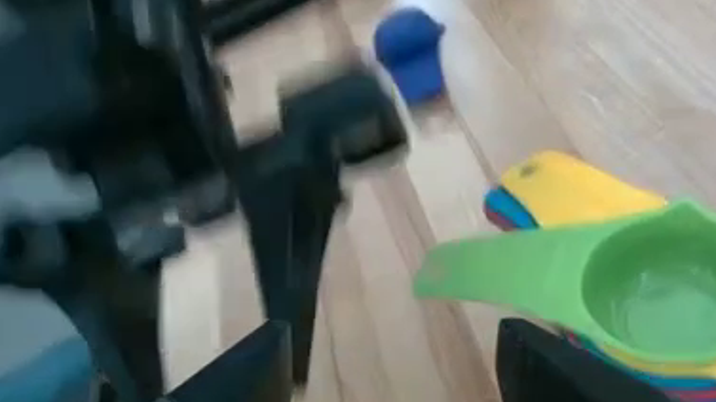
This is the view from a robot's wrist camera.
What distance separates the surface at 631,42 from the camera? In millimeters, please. Around 402mm.
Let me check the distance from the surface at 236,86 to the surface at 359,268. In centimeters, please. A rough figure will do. Approximately 28cm.
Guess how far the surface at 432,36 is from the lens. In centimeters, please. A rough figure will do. Approximately 48cm.
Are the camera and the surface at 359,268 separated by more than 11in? yes
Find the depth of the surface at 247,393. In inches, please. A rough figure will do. Maybe 3in.
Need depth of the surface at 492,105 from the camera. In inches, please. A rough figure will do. It's 16in away.
